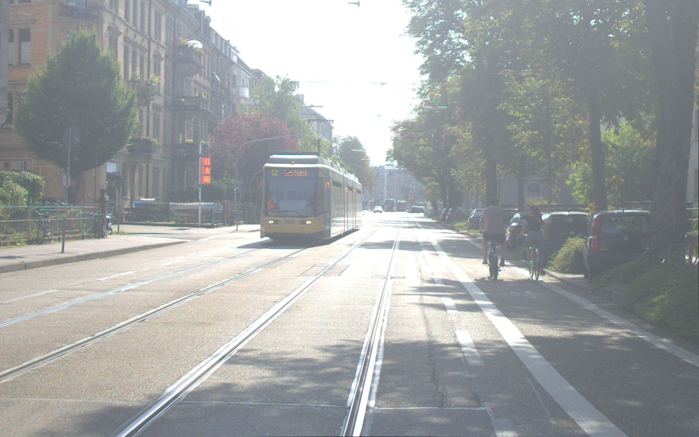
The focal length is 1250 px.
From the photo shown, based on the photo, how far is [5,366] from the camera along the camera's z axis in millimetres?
11540

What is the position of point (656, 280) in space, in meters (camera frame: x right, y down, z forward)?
(4.93, 1.05, 19.85)

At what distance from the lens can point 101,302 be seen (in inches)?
753

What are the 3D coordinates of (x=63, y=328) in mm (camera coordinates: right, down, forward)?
(-3436, 1380, 15127)

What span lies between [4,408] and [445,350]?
18.1ft

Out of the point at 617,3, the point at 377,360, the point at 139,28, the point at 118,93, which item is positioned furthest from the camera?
the point at 139,28

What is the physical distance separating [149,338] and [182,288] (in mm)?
8240

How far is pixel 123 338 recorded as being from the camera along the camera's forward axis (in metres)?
14.1

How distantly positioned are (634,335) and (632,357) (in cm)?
244

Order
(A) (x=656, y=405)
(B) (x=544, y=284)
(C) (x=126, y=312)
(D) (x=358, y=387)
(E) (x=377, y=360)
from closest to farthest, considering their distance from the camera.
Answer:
(A) (x=656, y=405)
(D) (x=358, y=387)
(E) (x=377, y=360)
(C) (x=126, y=312)
(B) (x=544, y=284)

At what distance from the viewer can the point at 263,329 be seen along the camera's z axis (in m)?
15.5

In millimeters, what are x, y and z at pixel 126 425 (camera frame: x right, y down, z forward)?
(-1518, 1444, 8572)

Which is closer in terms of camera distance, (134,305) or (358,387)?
(358,387)

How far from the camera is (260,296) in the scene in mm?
20484

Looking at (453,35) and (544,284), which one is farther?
(453,35)

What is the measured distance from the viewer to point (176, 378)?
10.9 m

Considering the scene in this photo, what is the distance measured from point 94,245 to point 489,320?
2436 centimetres

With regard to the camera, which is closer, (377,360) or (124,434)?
(124,434)

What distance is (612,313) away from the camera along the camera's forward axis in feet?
62.8

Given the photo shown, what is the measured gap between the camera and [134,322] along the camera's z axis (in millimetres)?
15844

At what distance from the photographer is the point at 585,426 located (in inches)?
344

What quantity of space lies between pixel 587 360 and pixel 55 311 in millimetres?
8003

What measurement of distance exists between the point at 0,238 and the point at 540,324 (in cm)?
2073
